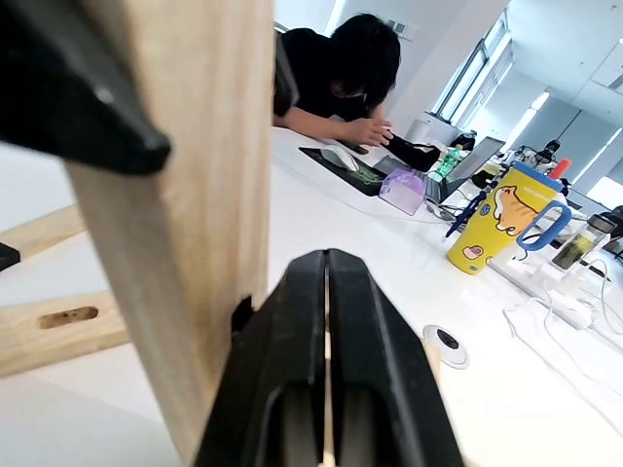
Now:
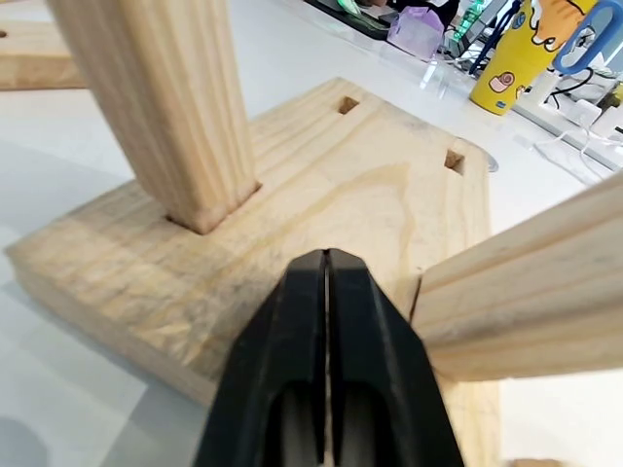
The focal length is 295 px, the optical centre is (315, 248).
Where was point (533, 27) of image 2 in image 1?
[497, 218]
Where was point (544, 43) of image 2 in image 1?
[506, 230]
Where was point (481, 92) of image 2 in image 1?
[456, 256]
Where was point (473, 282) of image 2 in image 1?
out of view
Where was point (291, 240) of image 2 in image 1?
out of view
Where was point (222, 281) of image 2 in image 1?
out of view
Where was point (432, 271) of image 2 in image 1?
out of view
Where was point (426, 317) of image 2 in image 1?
out of view
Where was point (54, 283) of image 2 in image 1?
out of view
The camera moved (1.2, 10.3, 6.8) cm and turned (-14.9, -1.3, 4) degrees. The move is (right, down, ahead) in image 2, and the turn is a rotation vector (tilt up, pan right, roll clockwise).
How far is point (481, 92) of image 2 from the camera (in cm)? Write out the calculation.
Same point in image 1: (456, 256)
Lens distortion: small
With the camera's turn undone = (456, 256) rotated by (14.9, 1.3, -4) degrees = (467, 167)
Parallax in y = 167 - 92 = 75 px
Pixels from centre = 167 - 248 = -81 px
Depth = (focal length * move down - pixels from centre * move ahead) / parallax = (295 * 10.3 - (-81) * 6.8) / 75 = (3038.5 - (-550.8)) / 75 = 3589.3 / 75 = 47.9 cm
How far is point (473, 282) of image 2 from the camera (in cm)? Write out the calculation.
Same point in image 1: out of view, so can't triangulate
Depth ~ 9.3 cm
